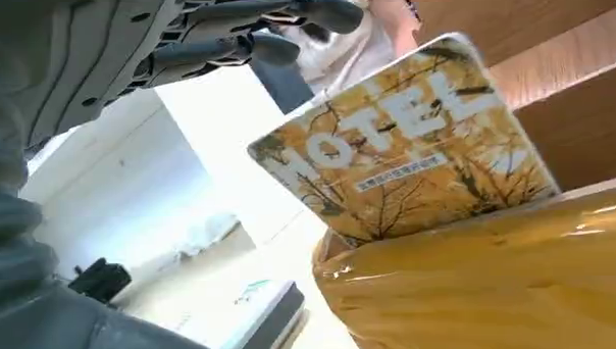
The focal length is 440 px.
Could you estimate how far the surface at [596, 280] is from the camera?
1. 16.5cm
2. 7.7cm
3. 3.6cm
2
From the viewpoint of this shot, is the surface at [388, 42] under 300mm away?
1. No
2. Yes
1
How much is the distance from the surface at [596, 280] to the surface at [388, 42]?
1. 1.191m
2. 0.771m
2
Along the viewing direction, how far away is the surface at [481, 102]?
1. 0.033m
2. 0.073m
2
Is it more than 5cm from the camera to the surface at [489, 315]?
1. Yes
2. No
1
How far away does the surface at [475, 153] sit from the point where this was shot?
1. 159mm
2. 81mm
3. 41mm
2
